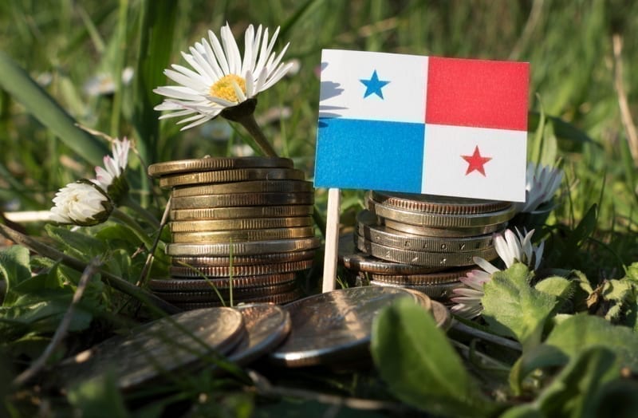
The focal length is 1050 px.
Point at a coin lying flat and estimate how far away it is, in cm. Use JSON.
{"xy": [156, 348], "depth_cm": 13.8}
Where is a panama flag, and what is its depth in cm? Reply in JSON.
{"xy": [423, 124], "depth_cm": 16.6}
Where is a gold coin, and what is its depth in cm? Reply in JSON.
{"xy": [242, 248], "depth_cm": 15.8}
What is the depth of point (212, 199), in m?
0.16
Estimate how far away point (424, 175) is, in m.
0.16
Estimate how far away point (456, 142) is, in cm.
16.5
